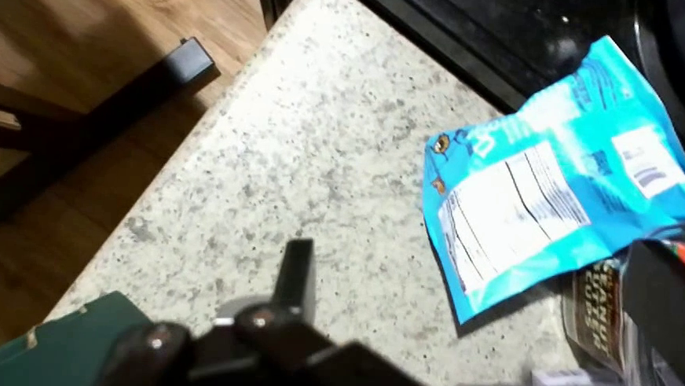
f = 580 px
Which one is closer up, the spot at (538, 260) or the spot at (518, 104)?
the spot at (538, 260)

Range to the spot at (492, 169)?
roughly 36.0 centimeters

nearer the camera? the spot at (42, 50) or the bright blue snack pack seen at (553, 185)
the bright blue snack pack seen at (553, 185)

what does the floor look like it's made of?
wood, or something wood-look

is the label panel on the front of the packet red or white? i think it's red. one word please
white

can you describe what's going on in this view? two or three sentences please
a speckled light countertop fills most of the view, with a bright blue packet lying on its right side next to a shiny black surface. there's a clear package partly hidden below the packet and something dark green at the lower left. wooden flooring shows past the counter's edge, and dark gripper parts poke in from the bottom.

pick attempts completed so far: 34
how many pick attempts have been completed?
34 pick attempts

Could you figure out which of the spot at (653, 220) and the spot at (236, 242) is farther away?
the spot at (236, 242)

